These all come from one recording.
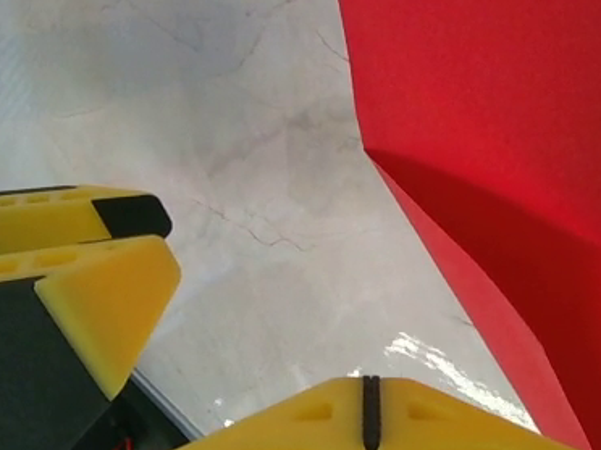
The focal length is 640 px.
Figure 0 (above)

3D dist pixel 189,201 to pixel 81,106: 113 millimetres
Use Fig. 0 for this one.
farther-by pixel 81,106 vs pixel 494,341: 192 millimetres
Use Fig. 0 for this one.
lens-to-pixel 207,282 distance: 299 millimetres
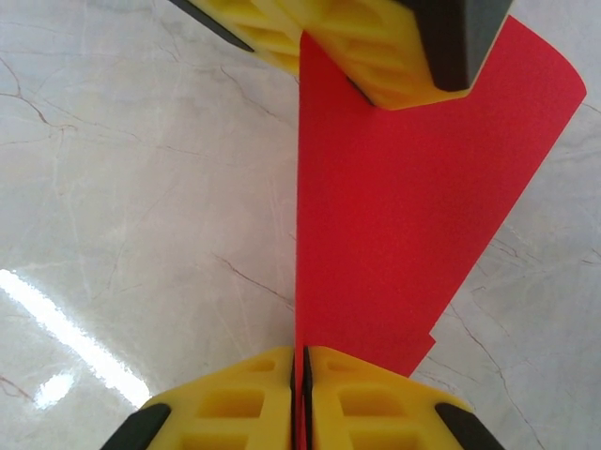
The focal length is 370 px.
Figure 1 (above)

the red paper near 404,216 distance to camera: 112 millimetres
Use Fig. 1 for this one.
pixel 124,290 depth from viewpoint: 106 millimetres
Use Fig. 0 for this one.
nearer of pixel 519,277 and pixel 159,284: Pixel 519,277
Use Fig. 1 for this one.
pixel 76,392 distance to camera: 102 millimetres
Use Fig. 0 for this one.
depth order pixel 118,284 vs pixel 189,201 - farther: Pixel 189,201
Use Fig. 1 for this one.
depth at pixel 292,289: 110 millimetres
